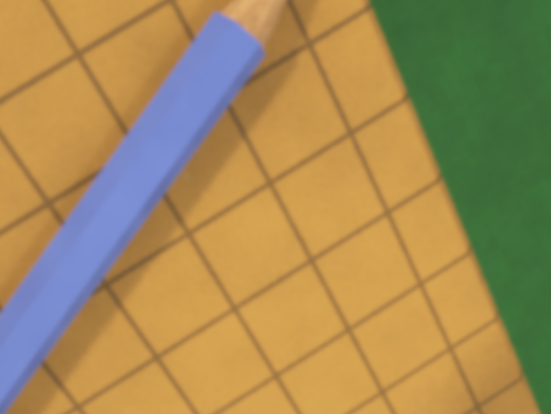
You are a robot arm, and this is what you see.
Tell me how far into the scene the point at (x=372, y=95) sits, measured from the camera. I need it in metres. About 0.127 m.
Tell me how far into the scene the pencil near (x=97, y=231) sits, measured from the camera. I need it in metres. About 0.106 m.
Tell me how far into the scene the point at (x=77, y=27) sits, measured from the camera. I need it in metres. About 0.109 m.
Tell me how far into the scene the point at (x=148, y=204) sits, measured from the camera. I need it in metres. About 0.110 m.
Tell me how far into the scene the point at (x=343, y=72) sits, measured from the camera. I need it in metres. About 0.124 m.
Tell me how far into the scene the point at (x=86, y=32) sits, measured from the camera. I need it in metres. About 0.109 m.
